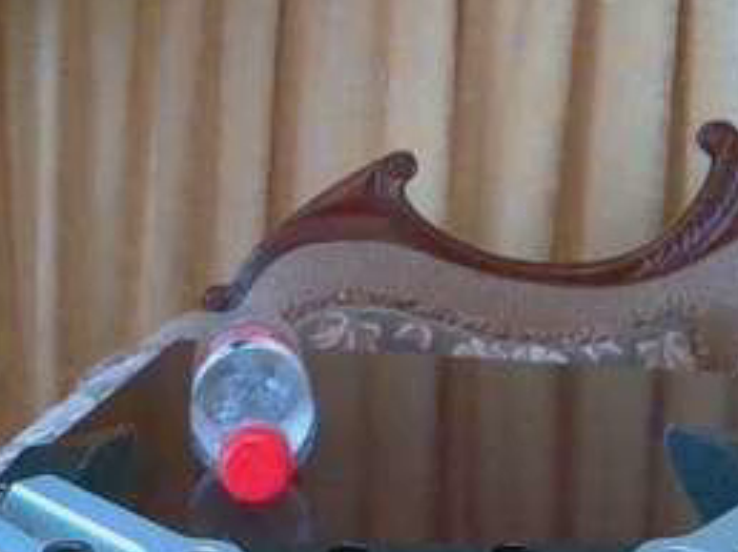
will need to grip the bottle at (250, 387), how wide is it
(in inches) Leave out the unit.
2.3
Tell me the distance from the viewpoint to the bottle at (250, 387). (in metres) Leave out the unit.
0.566
